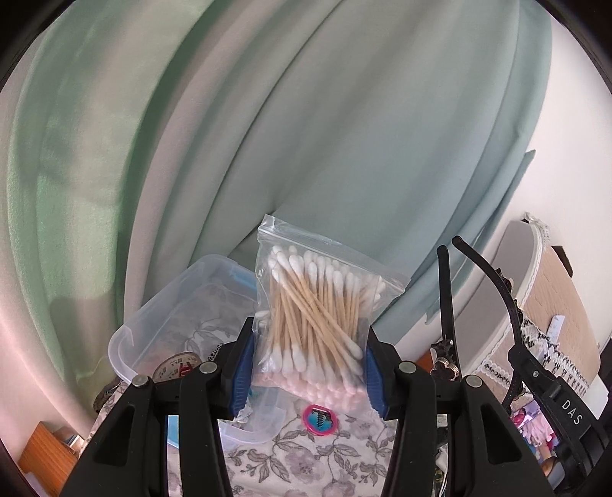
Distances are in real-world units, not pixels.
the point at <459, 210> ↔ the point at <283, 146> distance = 414 millimetres.
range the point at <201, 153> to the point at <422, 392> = 382 millimetres.
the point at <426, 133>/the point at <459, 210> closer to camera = The point at <426, 133>.
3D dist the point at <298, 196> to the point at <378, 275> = 347 millimetres.
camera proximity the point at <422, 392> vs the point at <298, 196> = The point at <422, 392>.
